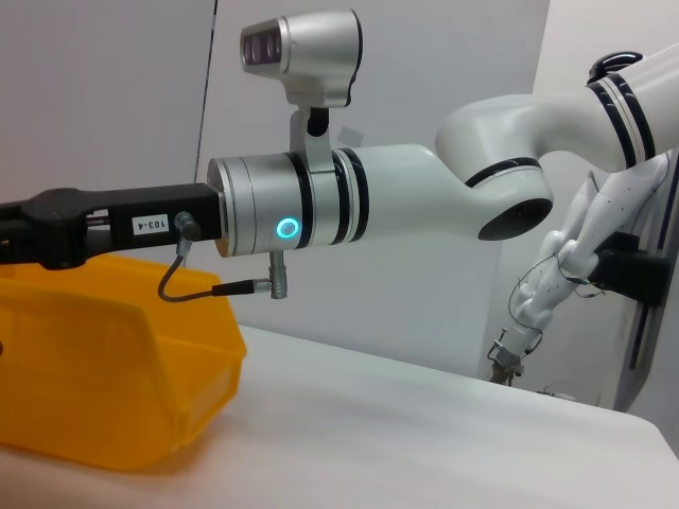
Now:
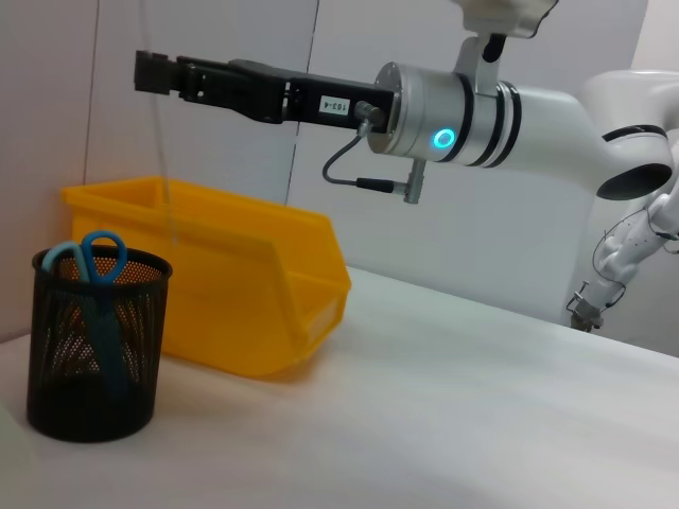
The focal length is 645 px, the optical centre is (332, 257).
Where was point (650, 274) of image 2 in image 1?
[565, 318]
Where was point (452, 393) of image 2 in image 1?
[363, 469]
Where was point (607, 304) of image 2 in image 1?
[526, 351]
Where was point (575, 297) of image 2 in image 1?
[495, 345]
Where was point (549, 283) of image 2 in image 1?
[464, 335]
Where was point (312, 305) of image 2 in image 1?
[202, 377]
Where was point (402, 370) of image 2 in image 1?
[307, 445]
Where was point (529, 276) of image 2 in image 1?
[444, 329]
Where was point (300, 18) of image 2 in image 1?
[191, 68]
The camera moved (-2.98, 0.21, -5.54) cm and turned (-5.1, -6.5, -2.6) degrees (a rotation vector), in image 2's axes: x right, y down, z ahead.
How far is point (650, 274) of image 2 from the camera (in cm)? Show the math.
Same point in image 1: (565, 318)
Lens distortion: small
With the camera's turn undone = (565, 318) rotated by (5.1, 6.5, 2.6) degrees = (648, 275)
Disparity in x = 648 - 650 = -2 px, too small to triangulate
Estimated depth ~ 236.2 cm
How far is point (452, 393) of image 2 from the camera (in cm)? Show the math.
Same point in image 1: (363, 469)
Lens distortion: small
With the camera's turn undone = (363, 469) rotated by (5.1, 6.5, 2.6) degrees = (427, 412)
Disparity in x = 427 - 452 = -25 px
Pixels from centre = 427 - 332 = 95 px
Depth = (focal length * move right - pixels from centre * move ahead) / disparity = (645 * (-2.98) - 95 * (-5.54)) / (-25) = (-1922.1 - (-526.3)) / (-25) = -1395.8 / (-25) = 55.8 cm
